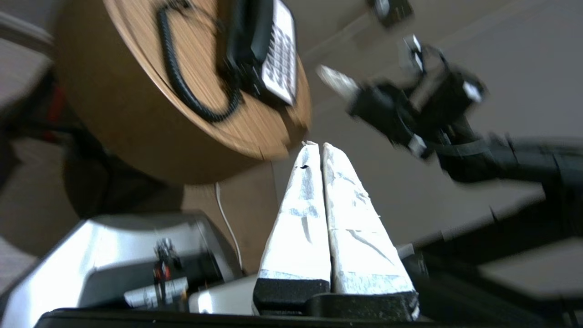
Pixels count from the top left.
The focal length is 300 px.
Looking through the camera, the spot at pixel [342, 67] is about 111 cm away.
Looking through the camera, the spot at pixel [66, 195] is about 81 cm away.
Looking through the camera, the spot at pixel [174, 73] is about 34 cm away.
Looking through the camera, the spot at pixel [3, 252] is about 69 cm away.
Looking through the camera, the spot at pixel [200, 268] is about 74 cm away.
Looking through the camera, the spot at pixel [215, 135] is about 37 cm away.
